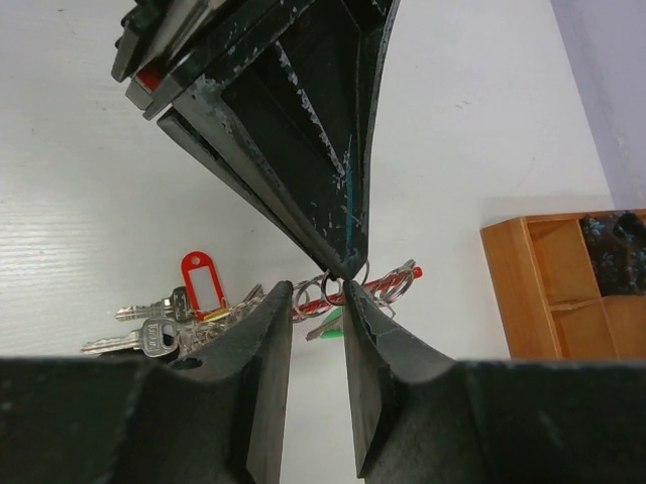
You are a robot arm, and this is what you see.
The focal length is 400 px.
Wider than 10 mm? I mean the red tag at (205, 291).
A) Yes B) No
A)
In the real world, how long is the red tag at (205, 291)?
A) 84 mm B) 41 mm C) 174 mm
B)
